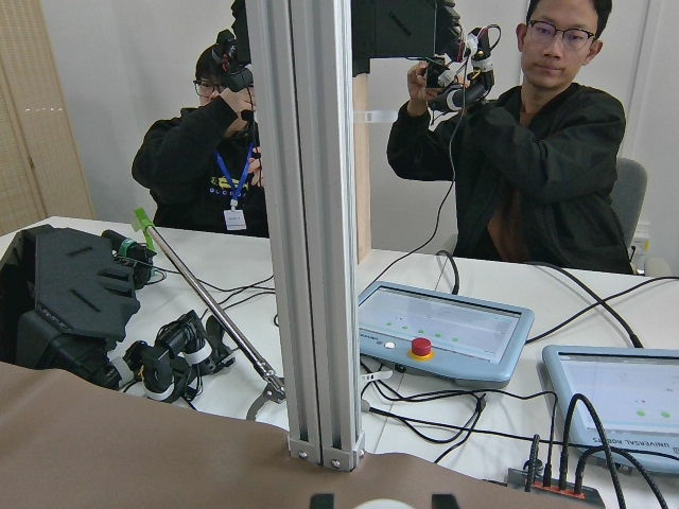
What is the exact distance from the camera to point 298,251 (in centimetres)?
37.3

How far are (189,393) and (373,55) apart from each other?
2.177ft

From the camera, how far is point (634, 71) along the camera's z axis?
1957 mm

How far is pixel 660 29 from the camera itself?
1.870 m

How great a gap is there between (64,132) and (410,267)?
193.5cm

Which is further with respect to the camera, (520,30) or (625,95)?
(625,95)

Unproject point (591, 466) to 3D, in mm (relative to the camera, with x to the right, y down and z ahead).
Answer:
(292, 248, 569)

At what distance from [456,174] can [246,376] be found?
902 mm

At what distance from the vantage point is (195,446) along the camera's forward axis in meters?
0.482

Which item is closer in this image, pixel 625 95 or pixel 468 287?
pixel 468 287

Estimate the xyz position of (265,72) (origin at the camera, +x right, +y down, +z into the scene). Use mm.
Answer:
(-50, -120, 326)

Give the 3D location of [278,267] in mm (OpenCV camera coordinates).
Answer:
(-49, 12, 385)

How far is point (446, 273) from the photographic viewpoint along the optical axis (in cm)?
103.5

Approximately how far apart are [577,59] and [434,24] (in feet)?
1.754

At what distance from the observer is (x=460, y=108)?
3.724 feet

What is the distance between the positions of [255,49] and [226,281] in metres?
0.776

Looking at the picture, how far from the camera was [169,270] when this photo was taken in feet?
3.653

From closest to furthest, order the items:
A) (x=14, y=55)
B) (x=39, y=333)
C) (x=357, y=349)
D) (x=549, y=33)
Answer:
(x=357, y=349)
(x=39, y=333)
(x=549, y=33)
(x=14, y=55)

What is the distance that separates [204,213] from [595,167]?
3.409 ft

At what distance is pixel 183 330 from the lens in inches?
25.86

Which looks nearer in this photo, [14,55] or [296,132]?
[296,132]

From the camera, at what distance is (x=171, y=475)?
0.452 m

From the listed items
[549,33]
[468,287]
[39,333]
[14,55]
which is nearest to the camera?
[39,333]
